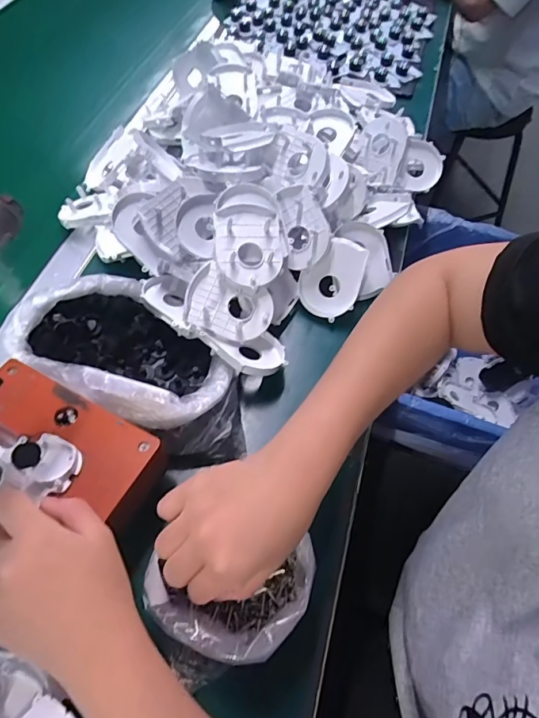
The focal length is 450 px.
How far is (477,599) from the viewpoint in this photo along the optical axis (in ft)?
0.99

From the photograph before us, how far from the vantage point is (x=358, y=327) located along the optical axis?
0.36 meters

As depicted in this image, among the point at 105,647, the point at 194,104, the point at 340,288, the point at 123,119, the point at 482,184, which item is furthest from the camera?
the point at 482,184

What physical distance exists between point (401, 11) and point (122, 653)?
1017 millimetres

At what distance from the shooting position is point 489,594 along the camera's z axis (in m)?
0.29

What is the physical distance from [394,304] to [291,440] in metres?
0.14

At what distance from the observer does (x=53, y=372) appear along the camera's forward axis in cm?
39.0

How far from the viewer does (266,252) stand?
0.44m

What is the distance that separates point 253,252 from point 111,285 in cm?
14.6

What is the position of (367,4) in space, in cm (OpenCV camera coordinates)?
(17.8, -63.8, 81.8)

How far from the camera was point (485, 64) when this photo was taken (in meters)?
0.93

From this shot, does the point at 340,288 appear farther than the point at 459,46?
No

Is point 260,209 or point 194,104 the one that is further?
point 194,104

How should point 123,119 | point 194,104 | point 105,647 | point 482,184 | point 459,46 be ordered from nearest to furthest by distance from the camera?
point 105,647 < point 194,104 < point 459,46 < point 123,119 < point 482,184

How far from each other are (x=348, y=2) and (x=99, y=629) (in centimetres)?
101.4

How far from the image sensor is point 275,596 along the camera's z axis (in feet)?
1.03

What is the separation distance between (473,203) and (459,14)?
64.9cm

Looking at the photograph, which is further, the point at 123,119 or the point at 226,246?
the point at 123,119

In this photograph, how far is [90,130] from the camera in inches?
43.86

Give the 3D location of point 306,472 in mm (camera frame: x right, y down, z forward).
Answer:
(25, 77, 300)

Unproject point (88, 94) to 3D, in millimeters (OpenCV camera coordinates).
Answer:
(-409, -599, 1048)

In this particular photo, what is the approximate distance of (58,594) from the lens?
0.26 m

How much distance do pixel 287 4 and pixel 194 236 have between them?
0.64 m
